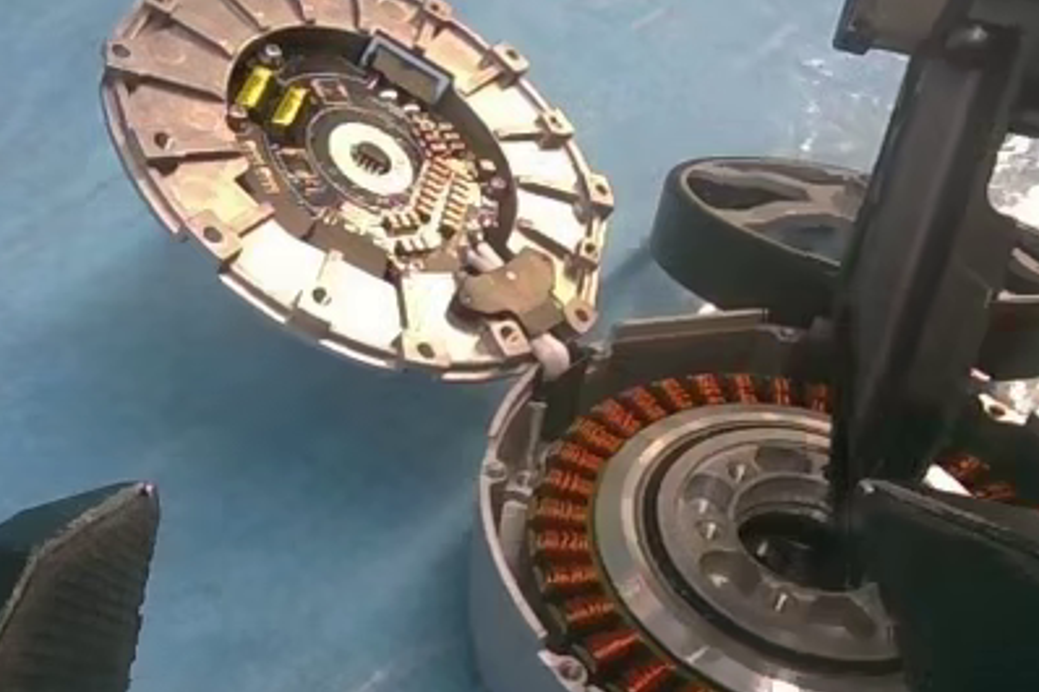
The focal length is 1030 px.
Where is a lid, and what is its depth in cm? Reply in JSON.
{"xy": [374, 173], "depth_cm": 17.5}
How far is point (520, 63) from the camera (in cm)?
19.8
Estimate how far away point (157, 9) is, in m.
0.164
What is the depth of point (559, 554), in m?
0.141
